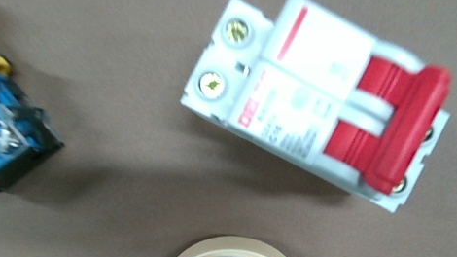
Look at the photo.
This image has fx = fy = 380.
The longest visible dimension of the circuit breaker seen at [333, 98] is 74 mm.
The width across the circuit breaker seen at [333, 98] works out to 36 mm.
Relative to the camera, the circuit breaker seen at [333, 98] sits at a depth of 90 mm.
